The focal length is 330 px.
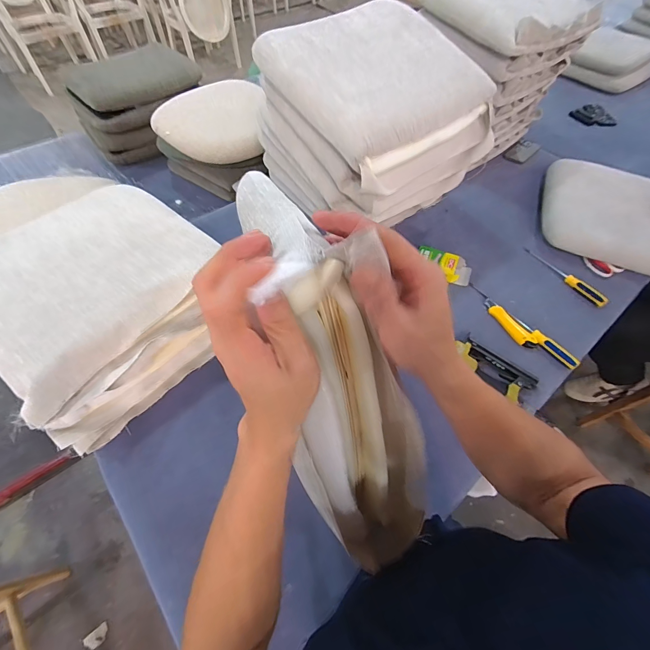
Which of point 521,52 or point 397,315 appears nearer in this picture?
point 397,315

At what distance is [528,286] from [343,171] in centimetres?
59.8

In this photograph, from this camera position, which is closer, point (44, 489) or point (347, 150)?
point (347, 150)

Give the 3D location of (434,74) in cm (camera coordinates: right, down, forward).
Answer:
(24.3, -55.5, 72.7)

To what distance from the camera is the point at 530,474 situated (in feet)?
1.022

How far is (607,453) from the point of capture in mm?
1282

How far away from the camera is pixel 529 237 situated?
0.963 meters

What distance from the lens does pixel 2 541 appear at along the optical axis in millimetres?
1137

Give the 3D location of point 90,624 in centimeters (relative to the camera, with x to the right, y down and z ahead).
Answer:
(-70.9, 90.6, 102.2)

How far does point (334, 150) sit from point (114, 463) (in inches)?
28.97

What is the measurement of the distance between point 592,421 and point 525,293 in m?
0.783

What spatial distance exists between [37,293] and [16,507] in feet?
3.559

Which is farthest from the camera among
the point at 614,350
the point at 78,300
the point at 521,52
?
the point at 614,350

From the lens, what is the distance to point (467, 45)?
93.5cm

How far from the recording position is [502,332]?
31.48 inches

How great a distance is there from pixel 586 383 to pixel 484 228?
728 millimetres

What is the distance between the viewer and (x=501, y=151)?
1.199m

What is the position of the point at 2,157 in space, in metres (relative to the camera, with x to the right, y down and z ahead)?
(-1.307, -0.680, 1.348)

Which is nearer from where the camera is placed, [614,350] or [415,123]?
[415,123]

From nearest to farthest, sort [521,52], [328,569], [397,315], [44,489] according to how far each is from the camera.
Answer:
[397,315], [328,569], [521,52], [44,489]

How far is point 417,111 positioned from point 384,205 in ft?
0.636

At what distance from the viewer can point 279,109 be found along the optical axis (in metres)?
0.765

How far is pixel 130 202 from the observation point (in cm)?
76.7
